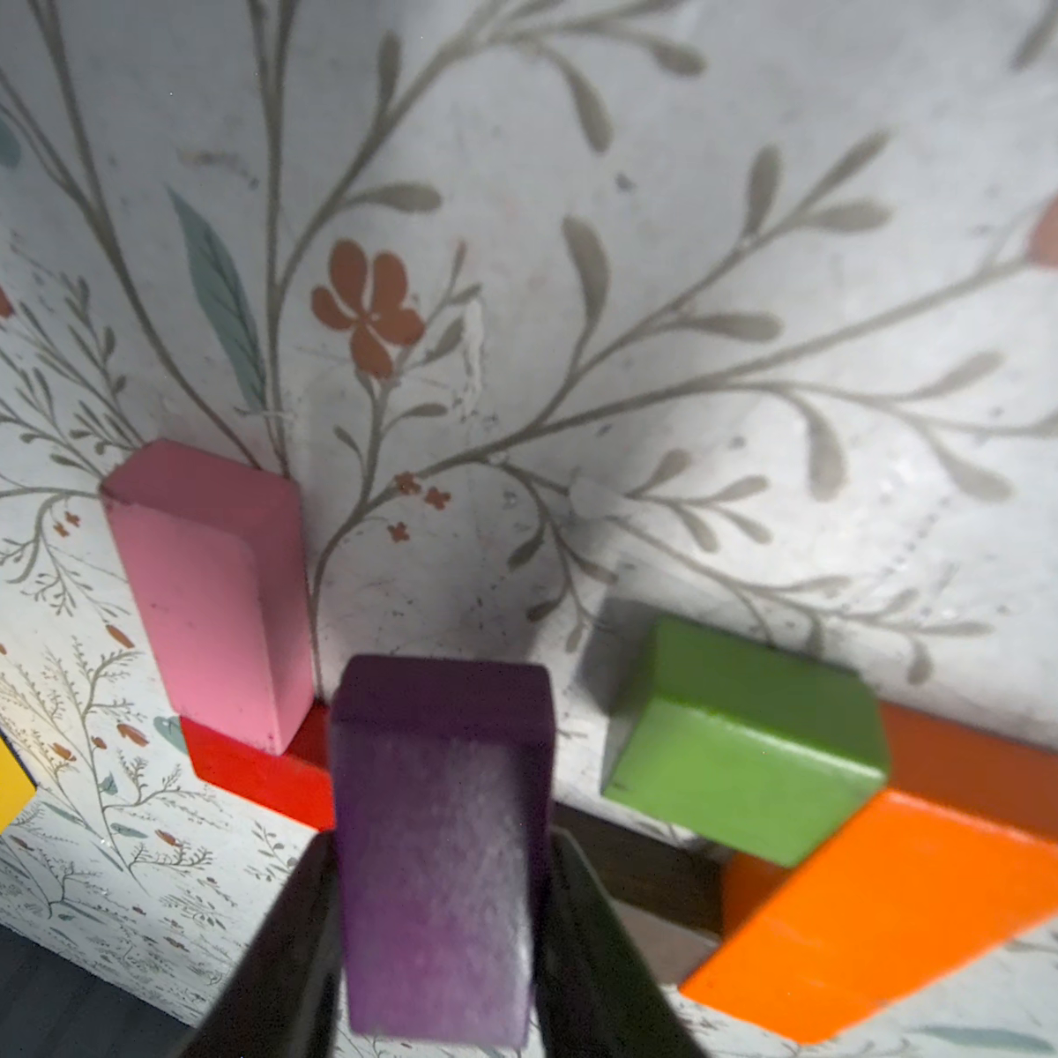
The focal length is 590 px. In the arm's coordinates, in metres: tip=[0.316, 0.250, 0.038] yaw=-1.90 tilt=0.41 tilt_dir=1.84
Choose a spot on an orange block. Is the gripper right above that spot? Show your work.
Orange block: pixel (914, 878)
Going straight down, the gripper lands at: (456, 857)
Error right in the picture ≈ 0.066 m
Error up in the picture ≈ 0.006 m (as if seen from straight overhead; perspective puts the point's pixel below the landing spot)
Picture right, in the arm's axes = (cos(yaw), sin(yaw)) = (cos(-1.90), sin(-1.90)) = (-0.323, -0.946)
Picture up, in the arm's axes = (-sin(yaw), cos(yaw)) = (0.946, -0.323)
Move = error right × picture right + error up × picture up = 0.066 × (-0.323, -0.946) + 0.006 × (0.946, -0.323) = (-0.016, -0.064) m
New position = tip + move = (0.316, 0.250) + (-0.016, -0.064) = (0.300, 0.186) m
Length of the move = √((-0.016)² + (-0.064)²) = 0.066 m
Lined up (within 0.02 m)? 0.066 ≥ 0.02, so no
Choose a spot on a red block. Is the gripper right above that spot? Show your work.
Red block: pixel (264, 768)
Going straight down, the gripper lands at: (456, 857)
Error right in the picture ≈ -0.051 m
Error up in the picture ≈ -0.029 m (as if seen from straight overhead; perspective puts the point's pixel above the landing spot)
Picture right, in the arm's axes = (cos(yaw), sin(yaw)) = (cos(-1.90), sin(-1.90)) = (-0.323, -0.946)
Picture up, in the arm's axes = (-sin(yaw), cos(yaw)) = (0.946, -0.323)
Move = error right × picture right + error up × picture up = -0.051 × (-0.323, -0.946) + (-0.029) × (0.946, -0.323) = (-0.011, 0.058) m
New position = tip + move = (0.316, 0.250) + (-0.011, 0.058) = (0.305, 0.308) m
Length of the move = √((-0.011)² + 0.058²) = 0.059 m
Lined up (within 0.02 m)? 0.059 ≥ 0.02, so no
